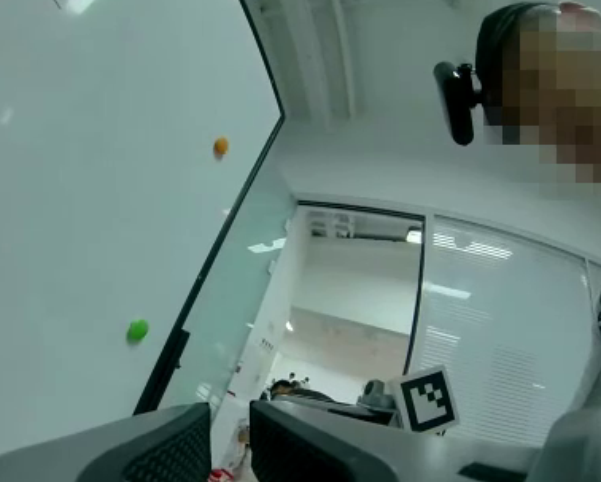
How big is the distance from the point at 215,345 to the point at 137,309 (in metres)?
0.92

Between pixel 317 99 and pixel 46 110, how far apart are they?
7.616ft

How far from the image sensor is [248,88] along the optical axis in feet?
1.51

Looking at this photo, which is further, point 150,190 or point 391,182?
point 391,182

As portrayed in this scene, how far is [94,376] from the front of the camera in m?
0.18

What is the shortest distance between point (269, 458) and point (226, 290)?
1.11 meters

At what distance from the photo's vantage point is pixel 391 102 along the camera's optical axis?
2.13 m

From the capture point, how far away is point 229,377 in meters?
1.14

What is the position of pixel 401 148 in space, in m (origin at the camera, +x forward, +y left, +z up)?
(1.995, -0.826, 0.743)

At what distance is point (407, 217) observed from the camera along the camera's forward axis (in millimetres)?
1622

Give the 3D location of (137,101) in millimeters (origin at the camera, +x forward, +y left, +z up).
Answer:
(225, 172, 174)

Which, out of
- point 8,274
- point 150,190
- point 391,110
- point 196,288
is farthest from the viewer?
point 391,110

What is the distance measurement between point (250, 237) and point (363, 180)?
99.9cm

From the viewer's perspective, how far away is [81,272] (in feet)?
0.58

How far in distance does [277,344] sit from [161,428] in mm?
2780

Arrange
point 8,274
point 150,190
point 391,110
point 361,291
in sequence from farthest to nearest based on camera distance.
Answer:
1. point 361,291
2. point 391,110
3. point 150,190
4. point 8,274

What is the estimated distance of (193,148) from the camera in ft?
1.08

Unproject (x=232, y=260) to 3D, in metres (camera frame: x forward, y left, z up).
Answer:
(1.165, 0.330, -0.090)

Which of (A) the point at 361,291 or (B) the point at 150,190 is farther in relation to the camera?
(A) the point at 361,291

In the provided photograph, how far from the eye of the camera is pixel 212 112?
1.181ft

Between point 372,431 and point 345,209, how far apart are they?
1.73m

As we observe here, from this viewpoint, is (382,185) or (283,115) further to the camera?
(382,185)

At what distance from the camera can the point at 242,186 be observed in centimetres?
47.9
